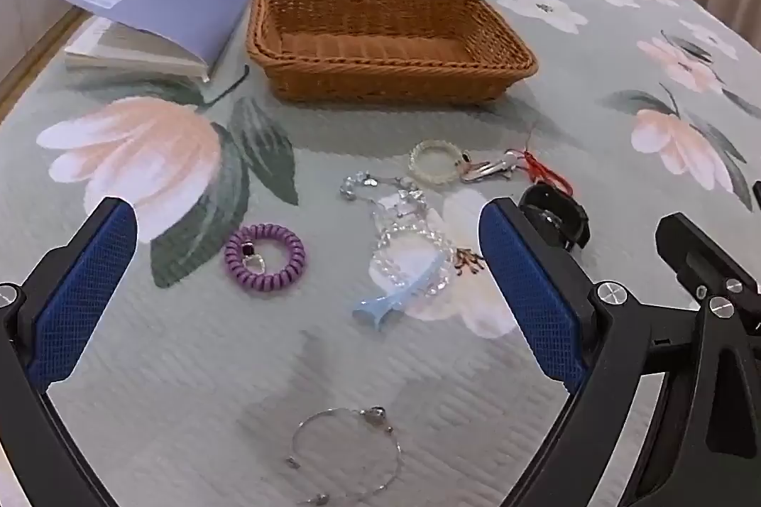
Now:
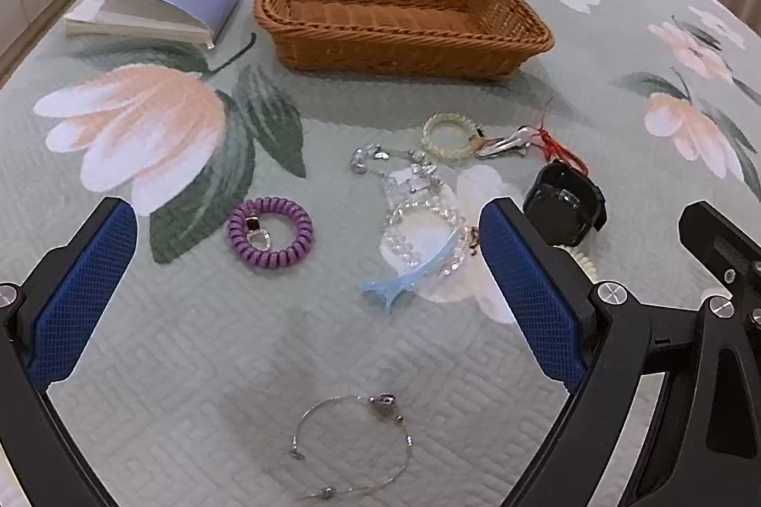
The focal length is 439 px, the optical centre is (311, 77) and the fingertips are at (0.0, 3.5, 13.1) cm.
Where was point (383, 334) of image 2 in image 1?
[374, 350]
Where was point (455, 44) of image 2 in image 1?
[441, 73]
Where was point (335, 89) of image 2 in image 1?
[326, 119]
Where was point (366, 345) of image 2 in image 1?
[358, 361]
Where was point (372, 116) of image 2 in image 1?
[361, 145]
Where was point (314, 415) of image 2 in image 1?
[309, 426]
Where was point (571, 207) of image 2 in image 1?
[553, 227]
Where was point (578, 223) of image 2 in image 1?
[562, 241]
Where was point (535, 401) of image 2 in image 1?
[524, 412]
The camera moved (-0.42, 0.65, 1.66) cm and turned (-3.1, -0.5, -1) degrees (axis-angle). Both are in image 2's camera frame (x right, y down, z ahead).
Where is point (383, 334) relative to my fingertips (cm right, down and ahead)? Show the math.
In image 1: (374, 350)
Lens distortion: too large to triangulate
Depth by eye ≈ 21.3 cm
Right of the camera ≈ 4.1 cm
Down from the camera ≈ 14.4 cm
Offset = (right, down, depth) - fingertips = (4.1, 14.4, 21.3) - (0.0, 3.5, 13.1) = (4.1, 10.9, 8.2) cm
Between the fingers? no
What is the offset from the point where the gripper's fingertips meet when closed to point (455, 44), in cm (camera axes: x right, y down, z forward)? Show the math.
In image 1: (441, 73)
Lens distortion: too large to triangulate
Depth by eye ≈ 36.0 cm
Right of the camera ≈ 12.3 cm
Down from the camera ≈ -2.8 cm
Offset = (right, down, depth) - fingertips = (12.3, -2.8, 36.0) - (0.0, 3.5, 13.1) = (12.3, -6.3, 22.9) cm
Between the fingers? no
